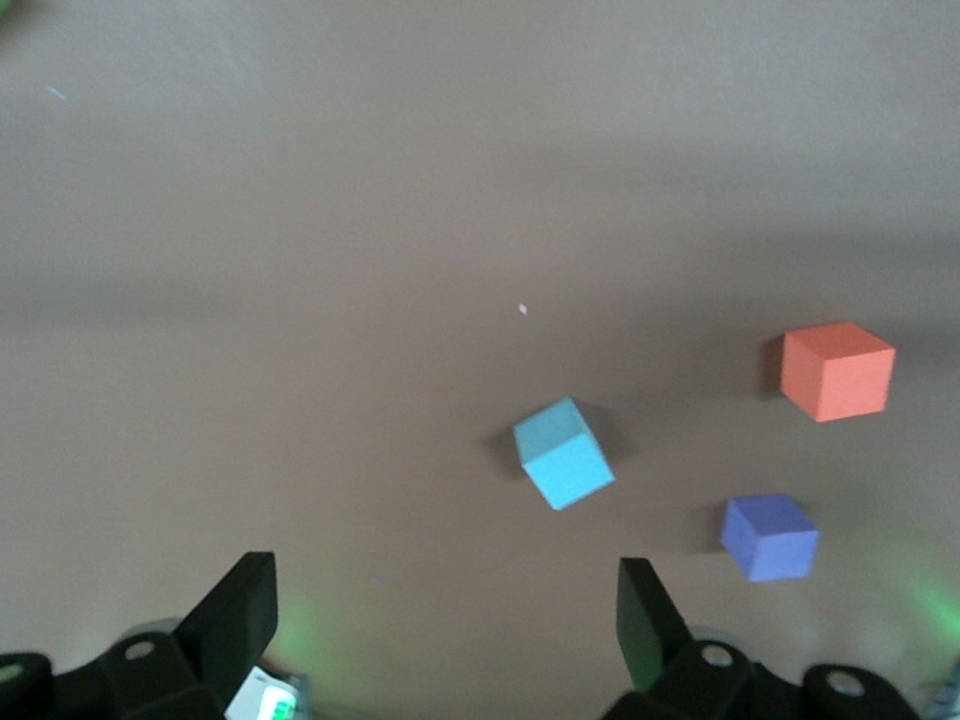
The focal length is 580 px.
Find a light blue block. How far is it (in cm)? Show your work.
Position in the image: (561, 456)
Endpoints: (537, 413), (583, 495)
Size in pixels = √((583 - 537)² + (495 - 413)²) = 94 px
Real size ≈ 8.3 cm
Depth = focal length · real size / size in pixels = 580 · 8.3 / 94 = 51.2 cm
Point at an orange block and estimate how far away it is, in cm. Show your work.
Position in the image: (837, 366)
Endpoints: (838, 323), (838, 419)
Size in pixels = 419 - 323 = 96 px
Real size ≈ 8.6 cm
Depth = focal length · real size / size in pixels = 580 · 8.6 / 96 = 52.0 cm
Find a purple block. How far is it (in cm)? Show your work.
Position in the image: (771, 539)
Endpoints: (722, 541), (817, 533)
Size in pixels = √((817 - 722)² + (541 - 533)²) = 95 px
Real size ≈ 9.2 cm
Depth = focal length · real size / size in pixels = 580 · 9.2 / 95 = 56.2 cm
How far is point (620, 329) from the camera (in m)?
0.506
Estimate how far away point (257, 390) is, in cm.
50.0
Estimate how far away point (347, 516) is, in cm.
56.7
